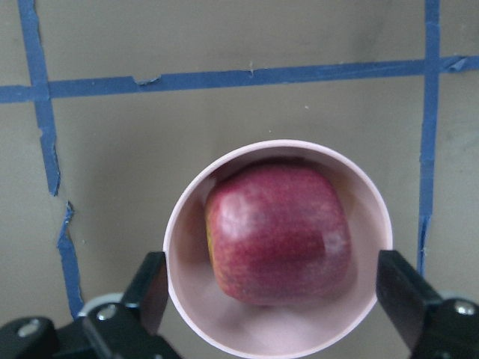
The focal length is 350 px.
| fingertip-to-dark red apple seen at (278, 232) lateral offset | right by 0.4 cm |
| offset to the bowl seen at (247, 330), gripper frame | left by 1.1 cm / down by 5.7 cm / forward by 3.0 cm |
| wrist-cam vertical offset from the tool axis to the dark red apple seen at (278, 232) | up by 1.4 cm |
